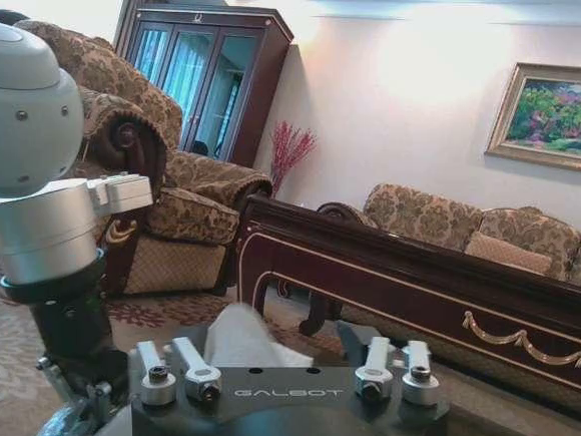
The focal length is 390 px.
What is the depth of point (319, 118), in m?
3.363
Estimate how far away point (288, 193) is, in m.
3.405
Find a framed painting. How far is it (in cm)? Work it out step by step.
Position in the image: (540, 112)
Edges: (533, 162), (549, 65)
Size in pixels = √((549 - 533)² + (162 - 65)²) = 98 px
True size ≈ 66.5 cm
Distance = focal length × true size / size in pixels = 390 × 66.5 / 98 = 264.6 cm
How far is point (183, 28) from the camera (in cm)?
359.0
